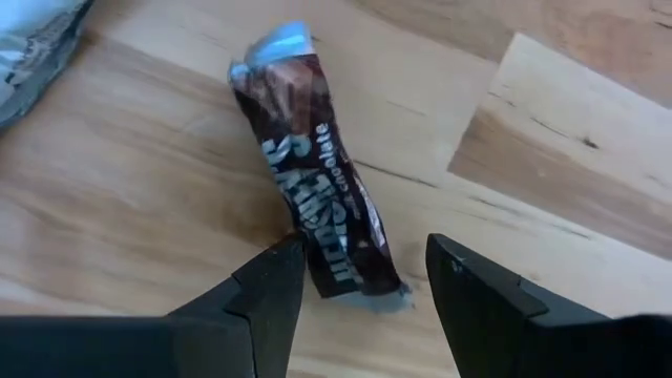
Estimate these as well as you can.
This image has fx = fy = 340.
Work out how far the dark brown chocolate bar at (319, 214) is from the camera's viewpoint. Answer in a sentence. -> The dark brown chocolate bar is at a depth of 0.089 meters.
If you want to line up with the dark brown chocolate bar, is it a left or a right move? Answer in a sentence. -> The dark brown chocolate bar lies to the gripper's left.
